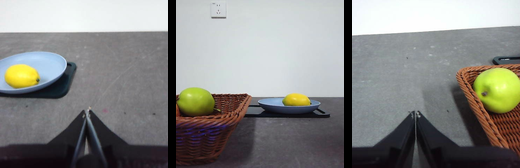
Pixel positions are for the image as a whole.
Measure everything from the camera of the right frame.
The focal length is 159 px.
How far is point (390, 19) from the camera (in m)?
0.673
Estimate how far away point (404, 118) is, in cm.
28.5
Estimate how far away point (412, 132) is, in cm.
10.3
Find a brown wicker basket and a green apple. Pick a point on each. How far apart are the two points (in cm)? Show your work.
Brown wicker basket: pixel (474, 97), depth ≈ 22.7 cm
Green apple: pixel (499, 90), depth ≈ 23.0 cm
Offset across the image ≈ 3.8 cm
Depth offset = 23.0 - 22.7 = 0.3 cm
Distance = sqrt(offset across the image^2 + depth offset^2) = sqrt(3.8^2 + 0.3^2) = 3.8 cm
